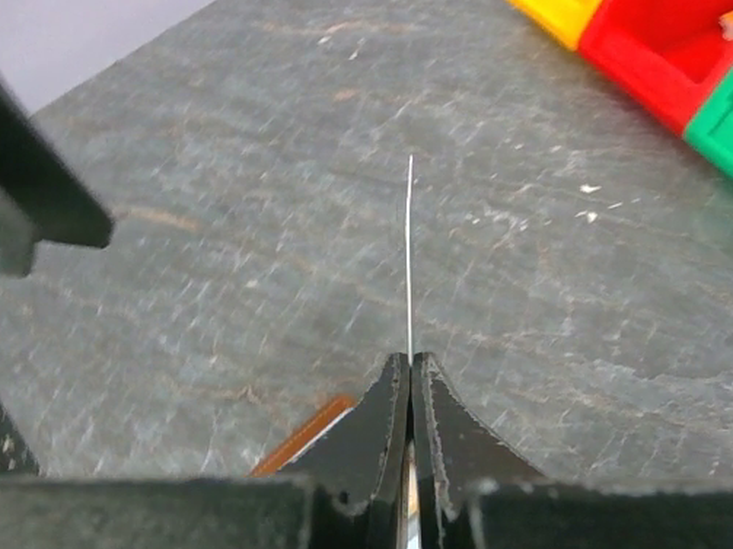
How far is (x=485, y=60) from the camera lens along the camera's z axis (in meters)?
0.514

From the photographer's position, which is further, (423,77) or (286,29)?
(286,29)

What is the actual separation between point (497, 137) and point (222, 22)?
1.195 feet

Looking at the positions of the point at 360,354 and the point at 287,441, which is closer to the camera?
the point at 287,441

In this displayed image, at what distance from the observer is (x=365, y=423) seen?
98mm

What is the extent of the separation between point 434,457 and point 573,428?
0.243m

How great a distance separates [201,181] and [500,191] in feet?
0.770

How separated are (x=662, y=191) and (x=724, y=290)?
3.23 inches

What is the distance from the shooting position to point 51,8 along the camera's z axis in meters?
0.683

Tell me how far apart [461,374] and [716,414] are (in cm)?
12.7

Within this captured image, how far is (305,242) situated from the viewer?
1.415 ft

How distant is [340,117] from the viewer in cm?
51.4

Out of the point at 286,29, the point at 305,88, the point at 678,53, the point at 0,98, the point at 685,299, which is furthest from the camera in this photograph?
the point at 286,29

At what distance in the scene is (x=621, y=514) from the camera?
0.100 ft

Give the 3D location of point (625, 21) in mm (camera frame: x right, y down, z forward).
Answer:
(183, -179, 433)

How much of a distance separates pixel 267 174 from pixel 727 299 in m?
0.329

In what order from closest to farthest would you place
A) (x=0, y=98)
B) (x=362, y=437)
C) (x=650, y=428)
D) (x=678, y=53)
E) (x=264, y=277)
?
(x=362, y=437)
(x=0, y=98)
(x=650, y=428)
(x=264, y=277)
(x=678, y=53)

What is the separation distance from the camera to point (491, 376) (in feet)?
1.088

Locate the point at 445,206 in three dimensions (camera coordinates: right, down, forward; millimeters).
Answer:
(53, -46, 421)

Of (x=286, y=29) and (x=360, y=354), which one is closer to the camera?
(x=360, y=354)

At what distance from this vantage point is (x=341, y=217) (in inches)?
17.29

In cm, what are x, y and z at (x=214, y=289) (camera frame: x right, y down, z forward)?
(-9.9, 1.0, 42.6)

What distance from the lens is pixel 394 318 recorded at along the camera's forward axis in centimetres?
37.3
